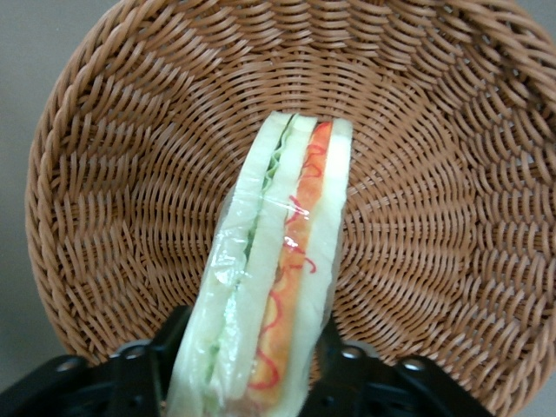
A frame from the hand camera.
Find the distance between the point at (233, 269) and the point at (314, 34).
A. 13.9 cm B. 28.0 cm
A.
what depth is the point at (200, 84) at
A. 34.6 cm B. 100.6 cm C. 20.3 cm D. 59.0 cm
C.
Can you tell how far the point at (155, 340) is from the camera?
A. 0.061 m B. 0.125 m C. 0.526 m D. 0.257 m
B.
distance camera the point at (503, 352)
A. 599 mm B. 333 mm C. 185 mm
C.
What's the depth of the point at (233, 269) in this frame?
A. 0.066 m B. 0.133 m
B.
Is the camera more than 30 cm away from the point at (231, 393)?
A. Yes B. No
B.
